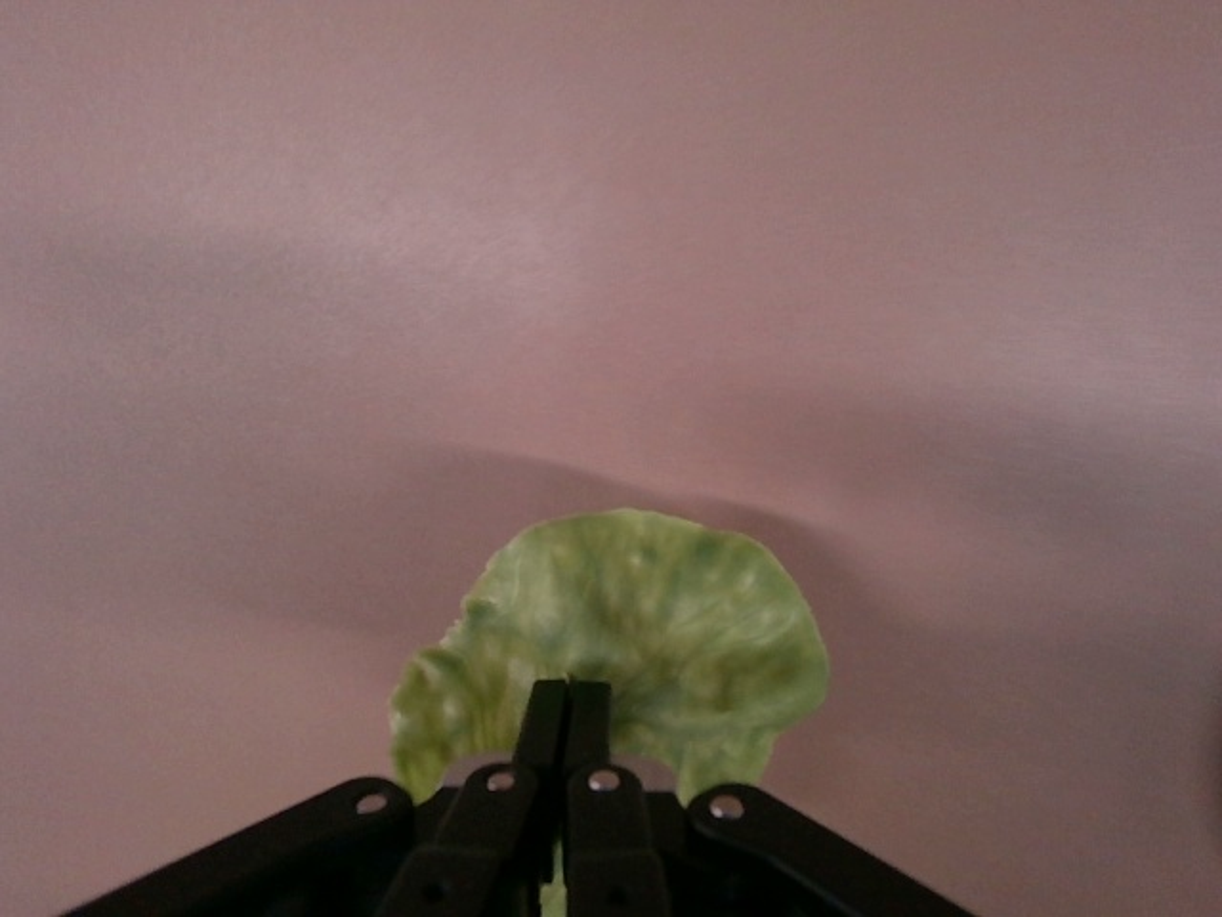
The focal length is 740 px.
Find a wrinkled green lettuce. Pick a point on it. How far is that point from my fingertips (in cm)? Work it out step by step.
Where the fingertips would meet: at (570, 746), depth ≈ 16.4 cm
Wrinkled green lettuce: at (673, 610), depth ≈ 17.4 cm
Forward = object depth - fingertip depth = 17.4 - 16.4 = 1.0 cm
Right of the fingertips ≈ 2.3 cm
Down from the fingertips ≈ -2.9 cm
Distance = √(forward² + right² + down²) = √(1.0² + 2.3² + (-2.9)²) = 3.8 cm
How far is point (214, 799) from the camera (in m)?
0.309
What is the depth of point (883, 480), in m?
0.254
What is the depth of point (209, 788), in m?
0.308
